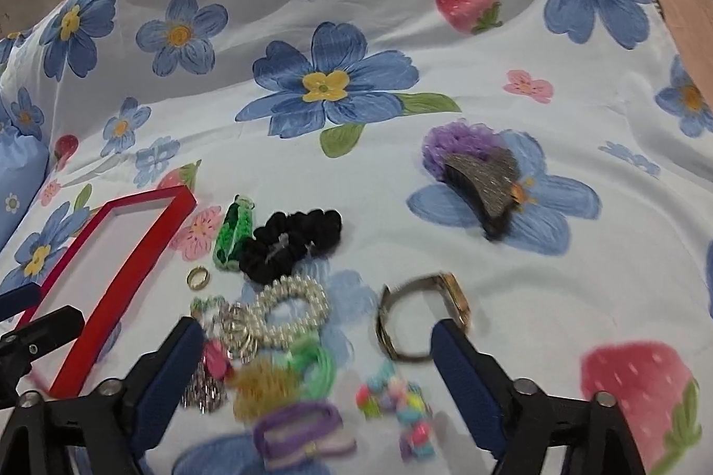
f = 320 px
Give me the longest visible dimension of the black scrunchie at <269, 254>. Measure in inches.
3.6

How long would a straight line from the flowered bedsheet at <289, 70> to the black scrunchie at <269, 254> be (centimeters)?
38.0

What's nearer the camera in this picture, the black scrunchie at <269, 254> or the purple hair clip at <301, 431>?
purple hair clip

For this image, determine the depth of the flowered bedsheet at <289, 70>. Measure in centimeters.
49.9

